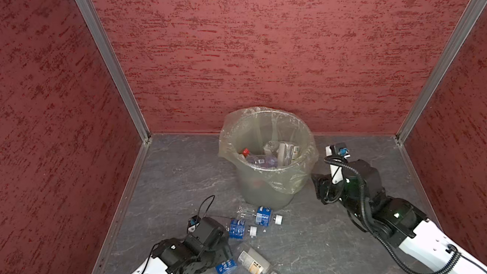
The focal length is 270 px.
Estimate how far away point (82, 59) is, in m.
0.844
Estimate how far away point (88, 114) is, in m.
0.881
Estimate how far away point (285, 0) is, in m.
0.816
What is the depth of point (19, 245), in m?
0.626
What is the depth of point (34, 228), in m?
0.672
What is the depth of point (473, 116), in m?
0.860
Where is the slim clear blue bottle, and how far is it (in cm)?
(271, 161), 95.8 cm
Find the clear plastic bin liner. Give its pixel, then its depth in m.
(248, 127), 0.939 m
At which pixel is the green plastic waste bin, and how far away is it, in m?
(255, 142), 1.004 m
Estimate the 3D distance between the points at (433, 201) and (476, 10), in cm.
67.0
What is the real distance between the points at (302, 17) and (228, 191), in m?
0.664
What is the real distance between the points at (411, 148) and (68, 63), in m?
1.330
